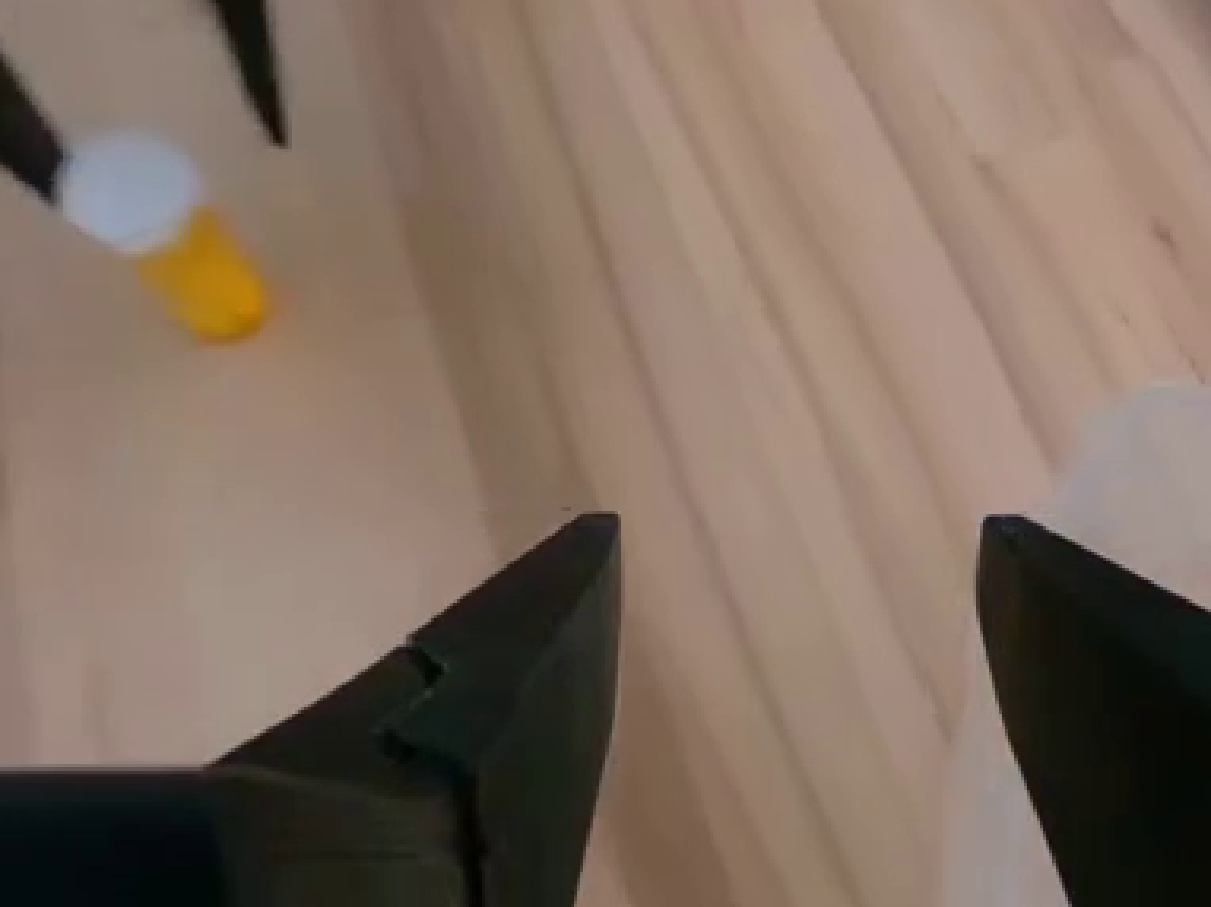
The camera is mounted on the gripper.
Tell me the width of the white cap at pixel (128, 176) in the real world. In centimetres, please. Reply in plain English. -> A grasp on the white cap at pixel (128, 176) requires a jaw opening of about 3 centimeters.
